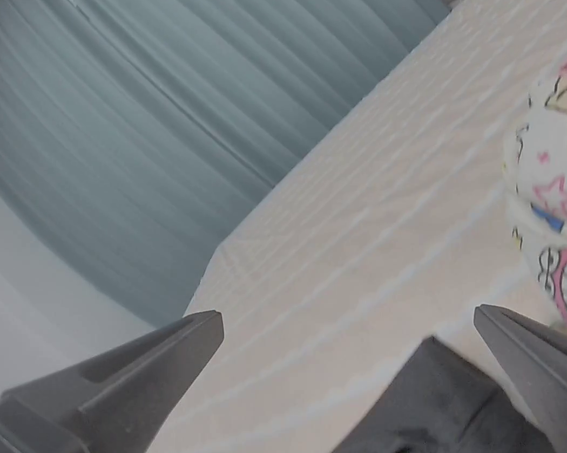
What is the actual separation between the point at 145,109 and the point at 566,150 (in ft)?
5.430

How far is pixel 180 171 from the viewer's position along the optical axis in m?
1.523

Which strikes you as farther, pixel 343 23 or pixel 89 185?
pixel 89 185

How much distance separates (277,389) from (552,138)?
0.343 m

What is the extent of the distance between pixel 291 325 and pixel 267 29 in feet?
4.206

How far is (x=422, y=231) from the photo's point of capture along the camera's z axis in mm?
266

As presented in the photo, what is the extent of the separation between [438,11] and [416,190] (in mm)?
1330

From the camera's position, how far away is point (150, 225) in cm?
173.0

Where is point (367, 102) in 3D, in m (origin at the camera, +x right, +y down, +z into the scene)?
(0.271, -0.408, 0.835)

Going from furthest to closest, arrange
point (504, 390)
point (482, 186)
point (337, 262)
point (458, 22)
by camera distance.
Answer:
point (458, 22), point (337, 262), point (482, 186), point (504, 390)

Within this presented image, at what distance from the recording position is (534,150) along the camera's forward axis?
0.359 ft

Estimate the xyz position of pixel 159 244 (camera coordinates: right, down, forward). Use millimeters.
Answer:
(-803, 132, 1796)

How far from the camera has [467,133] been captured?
0.283m

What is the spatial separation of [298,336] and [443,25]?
1.017 m

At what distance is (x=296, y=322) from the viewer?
1.197ft

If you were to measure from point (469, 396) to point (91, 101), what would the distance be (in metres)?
1.894

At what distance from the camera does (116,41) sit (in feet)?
3.913

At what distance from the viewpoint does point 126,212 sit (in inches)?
67.03

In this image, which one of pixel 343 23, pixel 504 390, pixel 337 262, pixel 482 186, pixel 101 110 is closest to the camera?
pixel 504 390

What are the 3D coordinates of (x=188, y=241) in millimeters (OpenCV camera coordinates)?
(-590, 104, 1759)

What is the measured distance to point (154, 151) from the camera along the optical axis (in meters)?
1.482

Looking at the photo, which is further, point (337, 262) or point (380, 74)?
point (380, 74)

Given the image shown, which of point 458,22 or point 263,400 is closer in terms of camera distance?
point 263,400
